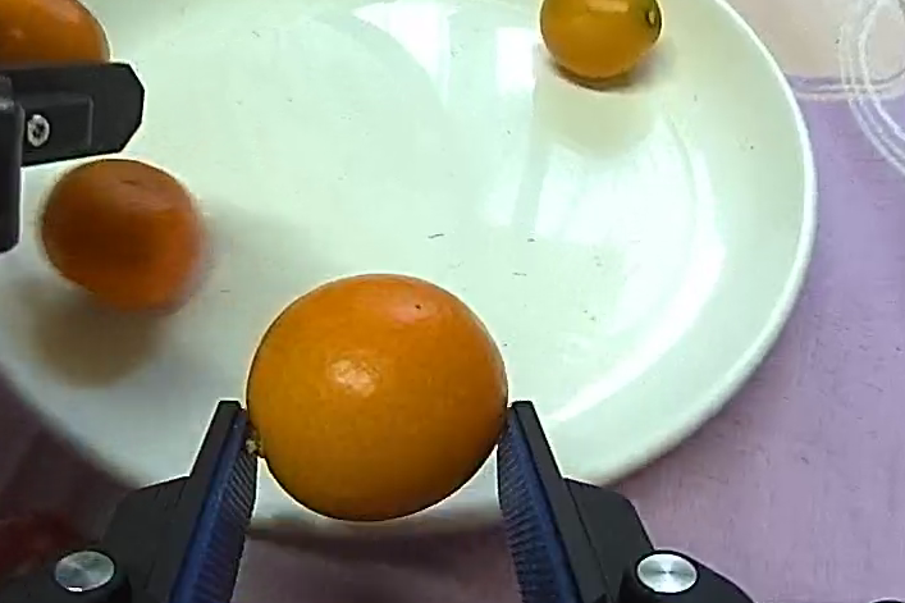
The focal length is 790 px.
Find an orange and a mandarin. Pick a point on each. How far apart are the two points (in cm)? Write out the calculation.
Orange: at (376, 389), depth ~ 10.3 cm
Mandarin: at (120, 227), depth ~ 18.9 cm
Difference in the image plane ~ 6.7 cm
Depth difference = 18.9 - 10.3 = 8.6 cm
Distance = sqrt(difference in the image plane**2 + depth difference**2) = sqrt(6.7**2 + 8.6**2) = 10.9 cm
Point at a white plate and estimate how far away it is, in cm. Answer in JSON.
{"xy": [356, 100], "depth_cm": 26.6}
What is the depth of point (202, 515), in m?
0.09
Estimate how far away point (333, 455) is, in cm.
10.2
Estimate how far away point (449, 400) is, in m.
0.10
